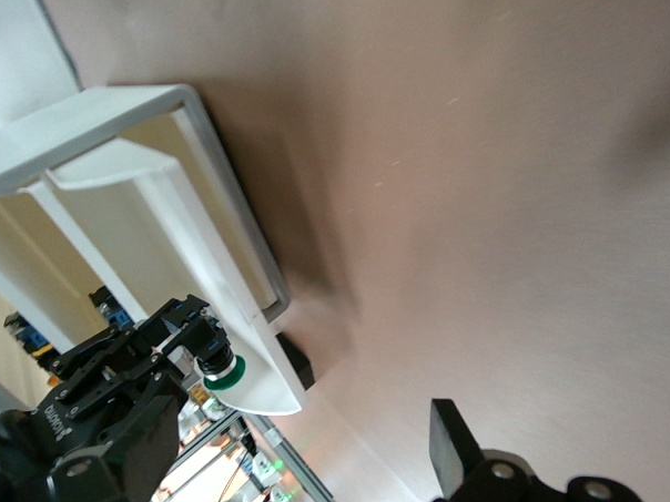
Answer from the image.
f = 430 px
Query: Tell me how far into the scene the surface at (x=446, y=356) sits, measured from the camera.
A) 20.0 centimetres B) 33.0 centimetres
Result: B) 33.0 centimetres
Query: Compare the depth of the drawer at (x=262, y=378) and the surface at (x=586, y=264). Which is farther?
A) the surface at (x=586, y=264) B) the drawer at (x=262, y=378)
Result: B) the drawer at (x=262, y=378)
Query: Say the depth of the surface at (x=541, y=423).
A) 28.2 centimetres B) 53.1 centimetres
Result: A) 28.2 centimetres
Query: Checking: how far is the surface at (x=475, y=463) from my camera right now?
A) 11.2 centimetres B) 16.8 centimetres
Result: A) 11.2 centimetres
Query: Can you tell how far the surface at (x=488, y=174) is from the camera?
A) 20.6 centimetres B) 10.6 centimetres
Result: A) 20.6 centimetres
Query: How much distance separates the camera from the surface at (x=62, y=173)?
A) 74.7 centimetres B) 49.6 centimetres C) 33.0 centimetres D) 112.5 centimetres
Result: C) 33.0 centimetres
Query: How far away does the surface at (x=72, y=329) sit from the point where this was shot?
A) 43.7 centimetres B) 26.5 centimetres C) 16.0 centimetres D) 9.7 centimetres
Result: A) 43.7 centimetres
